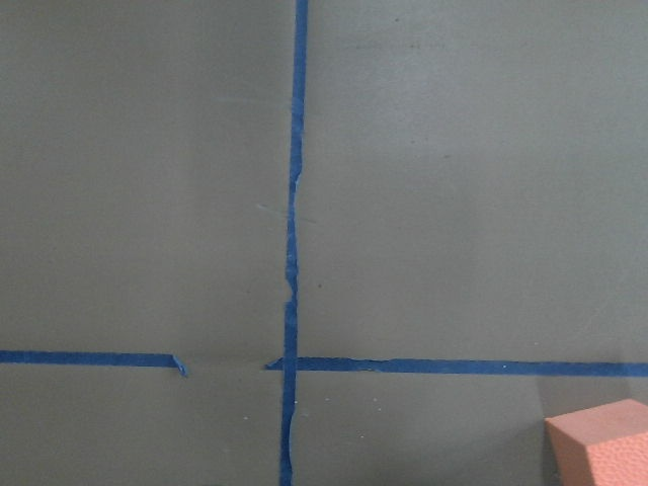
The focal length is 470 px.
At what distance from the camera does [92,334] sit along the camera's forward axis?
363 millimetres

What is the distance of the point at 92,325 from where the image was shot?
0.363m

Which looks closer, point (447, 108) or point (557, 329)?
point (557, 329)

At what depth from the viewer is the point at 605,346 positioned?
0.332 metres

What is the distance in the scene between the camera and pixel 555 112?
35.1 centimetres

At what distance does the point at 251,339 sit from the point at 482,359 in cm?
17.0

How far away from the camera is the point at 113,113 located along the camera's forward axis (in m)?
0.379

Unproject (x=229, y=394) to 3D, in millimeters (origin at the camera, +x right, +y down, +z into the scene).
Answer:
(-72, 114, 350)

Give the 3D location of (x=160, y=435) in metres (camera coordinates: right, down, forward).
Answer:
(-0.124, 0.146, 0.351)

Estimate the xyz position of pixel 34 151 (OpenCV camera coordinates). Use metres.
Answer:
(-0.237, -0.074, 0.382)

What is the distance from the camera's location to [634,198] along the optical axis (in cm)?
34.1

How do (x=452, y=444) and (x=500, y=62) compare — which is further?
(x=500, y=62)

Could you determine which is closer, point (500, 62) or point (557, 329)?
point (557, 329)

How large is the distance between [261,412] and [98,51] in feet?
1.047

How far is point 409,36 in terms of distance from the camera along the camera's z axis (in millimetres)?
366

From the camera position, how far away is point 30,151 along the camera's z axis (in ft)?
1.253

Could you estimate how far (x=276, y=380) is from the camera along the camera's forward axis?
348mm

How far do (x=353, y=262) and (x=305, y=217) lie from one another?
5.1cm

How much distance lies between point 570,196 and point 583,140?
0.145 ft

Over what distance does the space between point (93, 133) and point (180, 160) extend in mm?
77

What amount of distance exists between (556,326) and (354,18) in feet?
0.917
